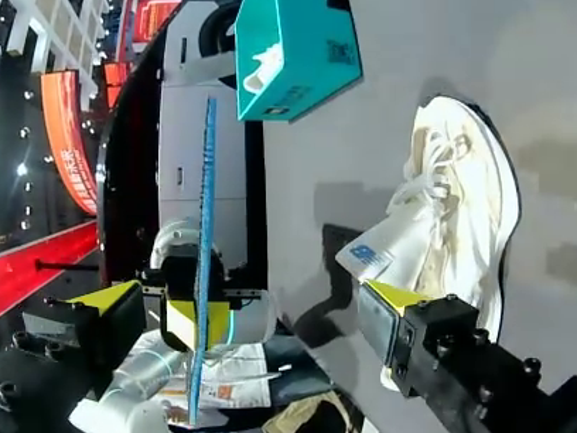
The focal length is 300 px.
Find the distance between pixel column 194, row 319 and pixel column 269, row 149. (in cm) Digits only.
84
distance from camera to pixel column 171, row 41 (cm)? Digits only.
235
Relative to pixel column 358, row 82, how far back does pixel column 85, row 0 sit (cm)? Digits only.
398
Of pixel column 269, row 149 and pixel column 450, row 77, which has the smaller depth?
pixel column 450, row 77
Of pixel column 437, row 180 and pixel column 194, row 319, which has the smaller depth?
pixel column 194, row 319
